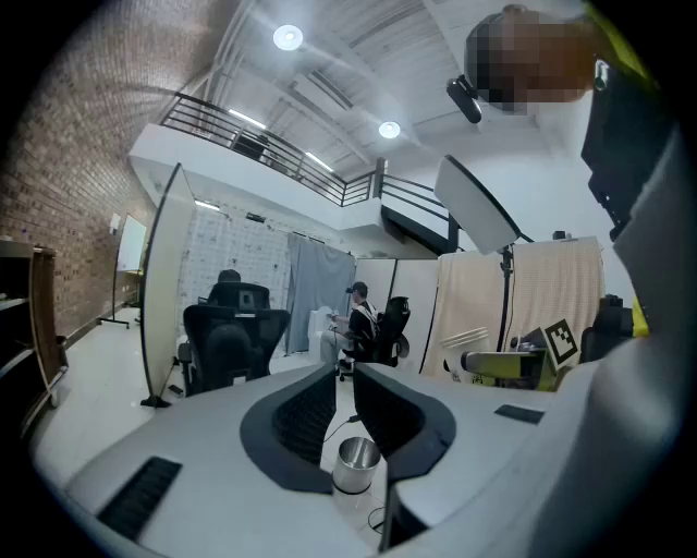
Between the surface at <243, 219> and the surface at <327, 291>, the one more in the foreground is the surface at <243, 219>.
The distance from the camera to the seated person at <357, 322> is 1.77 m.
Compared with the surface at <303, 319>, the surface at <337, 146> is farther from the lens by 2.25 m.
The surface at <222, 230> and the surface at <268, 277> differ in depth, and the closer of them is the surface at <222, 230>.
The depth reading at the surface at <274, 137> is 2.52 m.
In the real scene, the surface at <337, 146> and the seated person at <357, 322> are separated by 5.78 m, point to point.
